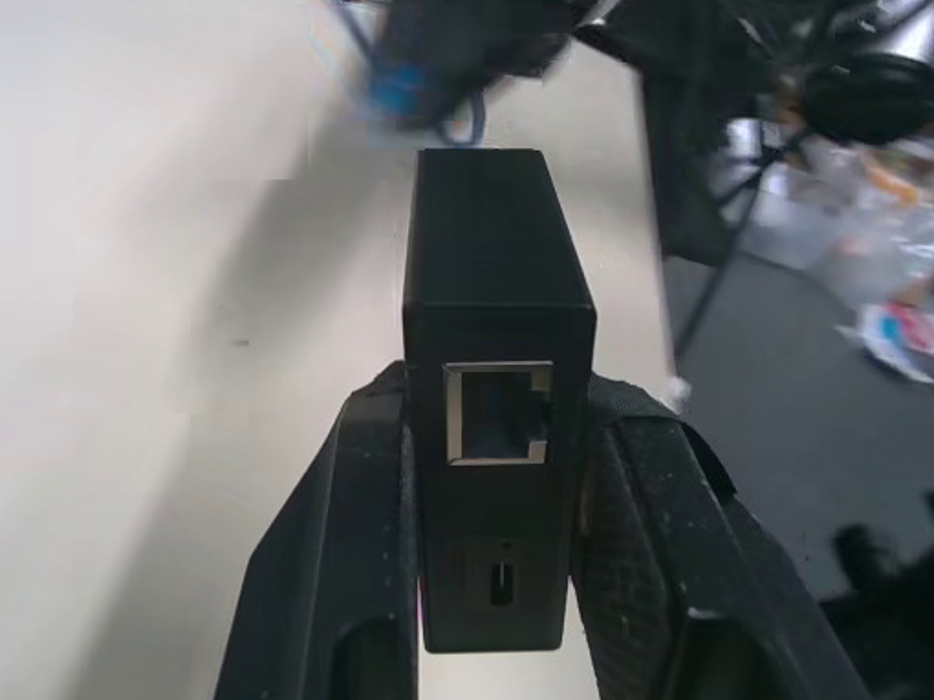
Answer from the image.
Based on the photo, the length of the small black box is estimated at 7.0 centimeters.
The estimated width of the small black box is 1.8 centimeters.
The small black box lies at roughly 7.3 centimeters from the camera.
